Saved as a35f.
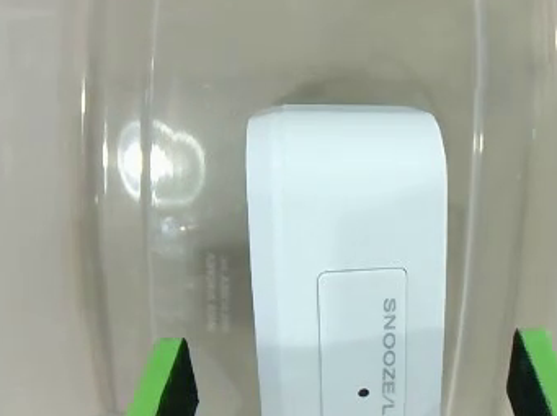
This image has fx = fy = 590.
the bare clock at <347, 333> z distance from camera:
11 centimetres
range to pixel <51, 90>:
19 centimetres
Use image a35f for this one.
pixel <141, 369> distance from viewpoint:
23 centimetres
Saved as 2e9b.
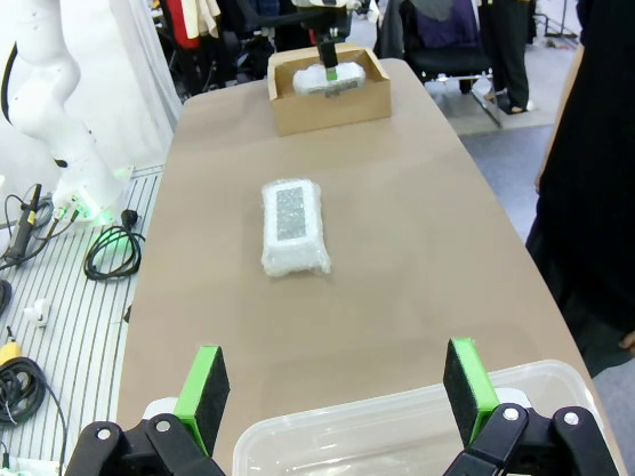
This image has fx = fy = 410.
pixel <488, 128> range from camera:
230 centimetres
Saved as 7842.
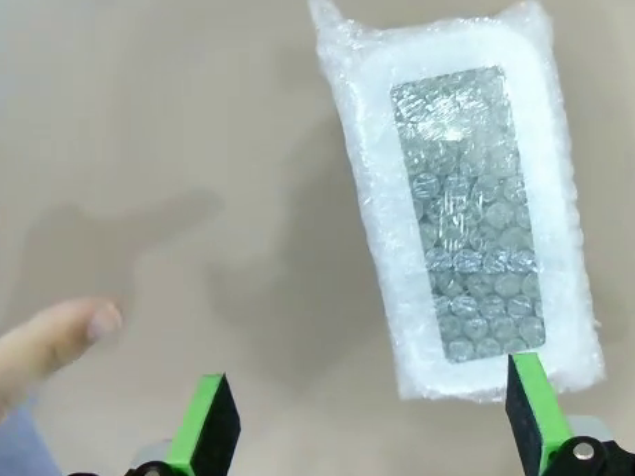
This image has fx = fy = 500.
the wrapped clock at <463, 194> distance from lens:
17 centimetres
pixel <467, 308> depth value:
18 centimetres
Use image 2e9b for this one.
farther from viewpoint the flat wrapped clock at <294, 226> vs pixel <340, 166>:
pixel <340, 166>
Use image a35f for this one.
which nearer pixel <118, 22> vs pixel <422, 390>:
pixel <422, 390>
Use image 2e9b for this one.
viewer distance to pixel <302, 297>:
56 centimetres
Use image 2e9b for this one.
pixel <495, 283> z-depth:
53 centimetres
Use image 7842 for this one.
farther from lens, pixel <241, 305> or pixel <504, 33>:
pixel <241, 305>
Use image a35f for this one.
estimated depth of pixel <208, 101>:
20 centimetres
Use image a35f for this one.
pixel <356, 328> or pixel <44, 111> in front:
pixel <356, 328>
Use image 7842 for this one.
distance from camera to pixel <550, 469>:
8 centimetres
